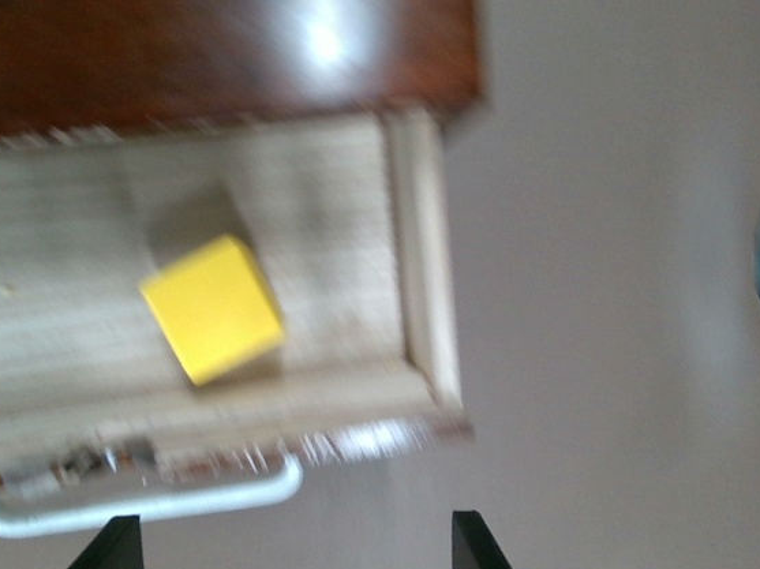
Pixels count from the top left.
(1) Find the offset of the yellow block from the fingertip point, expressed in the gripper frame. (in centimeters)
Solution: left by 4.4, up by 6.2 and forward by 9.2
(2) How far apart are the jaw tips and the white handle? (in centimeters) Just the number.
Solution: 13.0
